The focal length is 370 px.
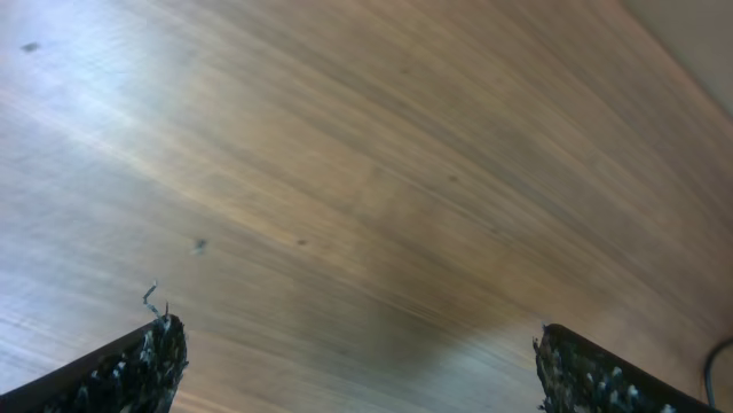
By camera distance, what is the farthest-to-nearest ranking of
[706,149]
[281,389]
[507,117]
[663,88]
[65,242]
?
[706,149] > [663,88] > [507,117] > [281,389] > [65,242]

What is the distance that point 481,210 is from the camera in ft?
1.182

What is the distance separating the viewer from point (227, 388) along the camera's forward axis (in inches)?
11.92

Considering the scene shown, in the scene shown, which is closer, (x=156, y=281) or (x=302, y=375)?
(x=156, y=281)

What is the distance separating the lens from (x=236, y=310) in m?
0.299

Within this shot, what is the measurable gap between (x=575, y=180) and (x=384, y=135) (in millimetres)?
220

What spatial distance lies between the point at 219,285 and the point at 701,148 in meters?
0.561

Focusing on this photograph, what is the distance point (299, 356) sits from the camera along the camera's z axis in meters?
0.319

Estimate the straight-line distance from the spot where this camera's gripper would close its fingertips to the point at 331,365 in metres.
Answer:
0.258

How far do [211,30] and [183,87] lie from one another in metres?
0.047

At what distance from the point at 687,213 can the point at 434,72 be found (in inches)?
14.81

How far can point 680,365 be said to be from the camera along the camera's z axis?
474 millimetres

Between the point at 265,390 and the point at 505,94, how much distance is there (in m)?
0.345

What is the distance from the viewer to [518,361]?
0.393 metres

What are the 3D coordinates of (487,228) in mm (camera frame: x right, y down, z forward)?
(117, 21, 364)

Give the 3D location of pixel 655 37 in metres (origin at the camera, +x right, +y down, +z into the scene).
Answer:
(0.319, -0.188, 0.406)

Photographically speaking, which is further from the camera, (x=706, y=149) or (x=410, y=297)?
(x=706, y=149)

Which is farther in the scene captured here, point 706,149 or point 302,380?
point 706,149

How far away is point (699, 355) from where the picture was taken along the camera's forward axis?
1.585 feet

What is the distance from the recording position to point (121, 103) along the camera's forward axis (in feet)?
0.856

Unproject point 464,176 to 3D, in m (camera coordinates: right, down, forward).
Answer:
(0.091, -0.030, 0.351)

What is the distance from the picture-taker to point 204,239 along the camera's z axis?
0.286 meters

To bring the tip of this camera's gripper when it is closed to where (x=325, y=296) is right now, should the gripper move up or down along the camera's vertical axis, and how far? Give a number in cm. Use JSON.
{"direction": "down", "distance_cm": 4.3}

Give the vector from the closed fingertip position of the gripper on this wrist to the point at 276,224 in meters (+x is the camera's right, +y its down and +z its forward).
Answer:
(-0.073, -0.020, 0.207)

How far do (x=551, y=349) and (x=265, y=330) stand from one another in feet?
0.860

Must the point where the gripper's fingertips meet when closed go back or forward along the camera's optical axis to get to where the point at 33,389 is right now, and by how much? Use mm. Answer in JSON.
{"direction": "back", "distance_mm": 37}

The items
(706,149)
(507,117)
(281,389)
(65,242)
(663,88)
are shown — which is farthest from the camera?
(706,149)
